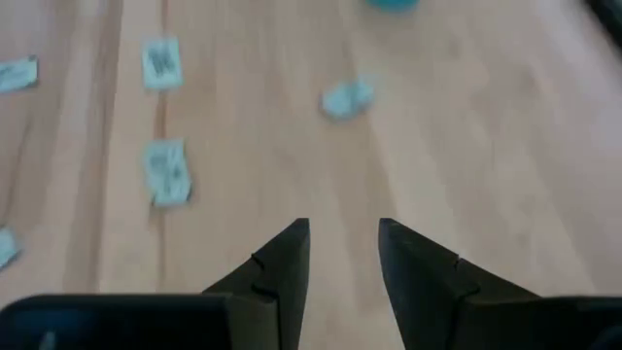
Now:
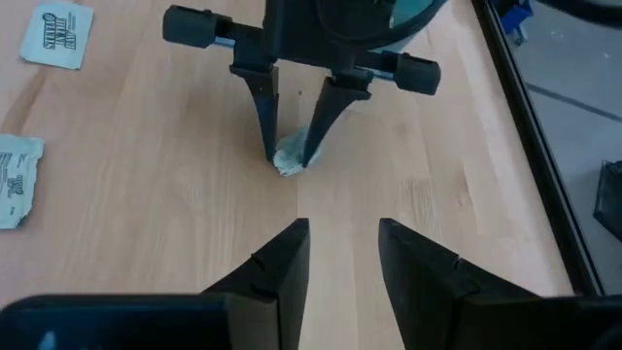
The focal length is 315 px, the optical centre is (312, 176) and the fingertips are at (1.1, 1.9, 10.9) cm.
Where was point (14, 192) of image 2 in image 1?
[177, 176]
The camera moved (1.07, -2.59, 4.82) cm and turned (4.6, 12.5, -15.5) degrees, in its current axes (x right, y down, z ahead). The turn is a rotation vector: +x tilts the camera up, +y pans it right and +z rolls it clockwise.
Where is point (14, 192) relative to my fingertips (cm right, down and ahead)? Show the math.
Match in image 1: (177, 176)
Lens distortion: small
Without the rotation = (177, 176) rotated by (-4.6, -12.5, 15.5) degrees = (89, 152)
Shift in x = 89 - 14 = 75 px
Pixels from centre = 89 - 312 = -223 px
Depth = (focal length * move right - pixels from centre * move ahead) / shift = (315 * 1.07 - (-223) * 4.82) / 75 = (337.05 - (-1074.86)) / 75 = 1411.91 / 75 = 18.8 cm
Right of the camera ≈ -18.0 cm
Down from the camera ≈ 0.9 cm
From the fingertips = (right, down, depth) - fingertips = (-18.0, 0.9, 18.8) - (1.1, 1.9, 10.9) = (-19.1, -1.0, 7.9) cm
Is that point where the fingertips would close? no
